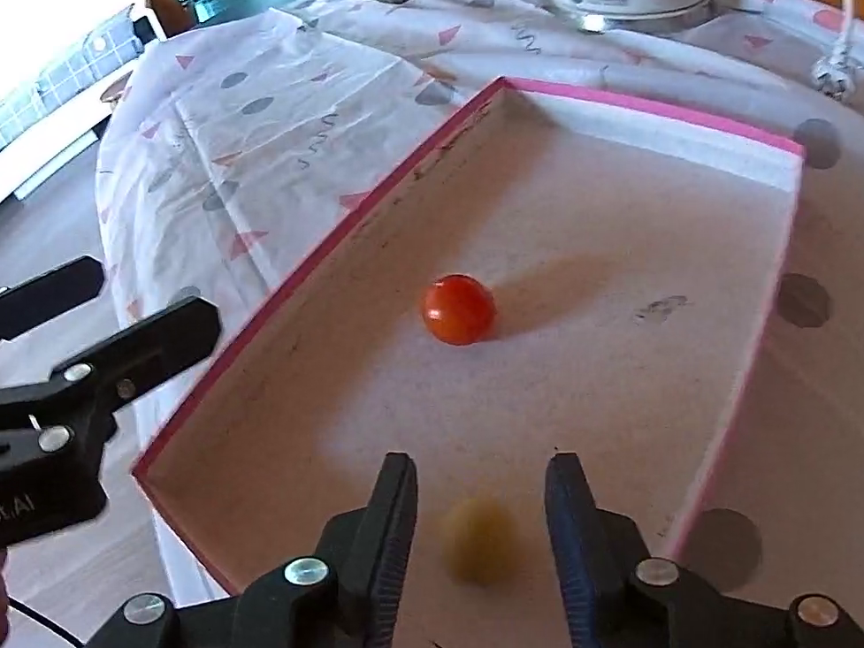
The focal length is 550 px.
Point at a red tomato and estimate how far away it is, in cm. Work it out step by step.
Position in the image: (459, 308)
Edges: (420, 310), (497, 310)
Apparent span = 497 - 420 = 77 px
Actual span ≈ 3.2 cm
Depth = focal length * actual span / apparent span = 550 * 3.2 / 77 = 22.9 cm
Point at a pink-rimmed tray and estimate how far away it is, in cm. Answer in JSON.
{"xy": [652, 116], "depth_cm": 27.6}
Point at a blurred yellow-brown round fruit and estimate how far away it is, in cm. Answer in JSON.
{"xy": [481, 540], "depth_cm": 18.0}
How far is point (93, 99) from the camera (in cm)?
166.1
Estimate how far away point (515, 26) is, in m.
0.414
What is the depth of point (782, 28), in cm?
37.0
